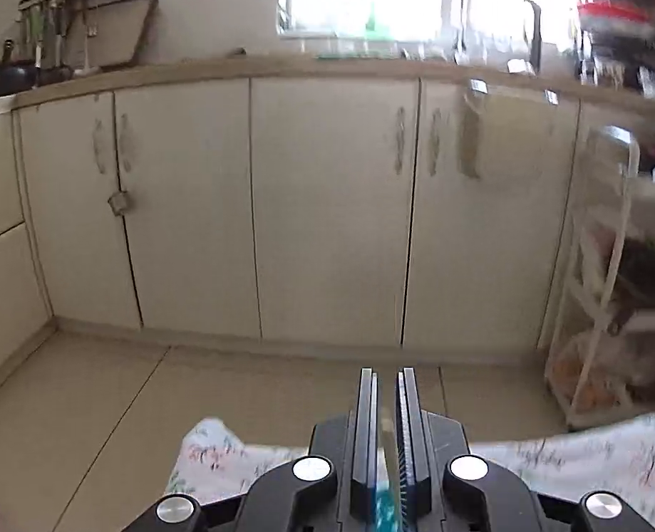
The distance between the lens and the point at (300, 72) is 894 millimetres.
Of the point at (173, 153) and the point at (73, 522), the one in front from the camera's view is the point at (73, 522).
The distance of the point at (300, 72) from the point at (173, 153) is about 360 millimetres.
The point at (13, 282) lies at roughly 1073 millimetres from the camera.
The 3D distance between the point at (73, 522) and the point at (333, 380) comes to 749 millimetres.
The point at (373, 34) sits 1352 millimetres from the camera.
